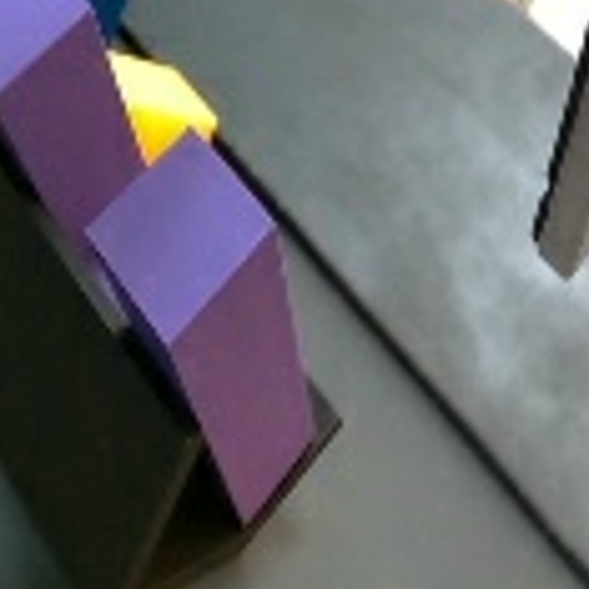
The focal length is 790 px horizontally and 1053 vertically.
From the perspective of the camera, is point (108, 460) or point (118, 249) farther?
point (108, 460)

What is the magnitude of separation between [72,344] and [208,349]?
4.9 centimetres

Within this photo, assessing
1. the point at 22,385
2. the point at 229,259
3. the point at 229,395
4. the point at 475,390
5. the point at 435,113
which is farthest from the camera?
the point at 435,113

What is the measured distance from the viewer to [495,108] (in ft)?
1.537

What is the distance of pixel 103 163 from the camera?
0.748 ft

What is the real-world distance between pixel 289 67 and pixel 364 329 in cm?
14.4

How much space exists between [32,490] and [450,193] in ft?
0.954

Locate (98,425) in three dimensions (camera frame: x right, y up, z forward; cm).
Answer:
(-4.8, -2.4, 20.1)

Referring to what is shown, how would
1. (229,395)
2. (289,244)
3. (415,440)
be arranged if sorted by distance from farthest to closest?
(289,244) > (415,440) > (229,395)

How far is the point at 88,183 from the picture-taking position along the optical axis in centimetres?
22.8

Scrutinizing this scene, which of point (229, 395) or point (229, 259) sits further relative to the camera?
point (229, 395)

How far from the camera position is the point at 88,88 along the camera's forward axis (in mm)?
209

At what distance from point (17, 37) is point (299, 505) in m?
0.154

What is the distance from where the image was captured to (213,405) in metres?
0.189

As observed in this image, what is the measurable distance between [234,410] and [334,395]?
15.8cm

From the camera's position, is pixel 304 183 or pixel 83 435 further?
pixel 304 183

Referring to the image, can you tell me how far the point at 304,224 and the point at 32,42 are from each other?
10.27 inches

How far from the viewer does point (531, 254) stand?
42.8cm

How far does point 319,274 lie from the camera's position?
0.438 metres

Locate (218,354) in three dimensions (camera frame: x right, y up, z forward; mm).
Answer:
(-17, -10, 179)

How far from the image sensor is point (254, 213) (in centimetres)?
17.0

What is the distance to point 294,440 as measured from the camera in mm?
240

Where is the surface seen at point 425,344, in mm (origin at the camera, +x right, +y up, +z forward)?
(68, -19, 411)
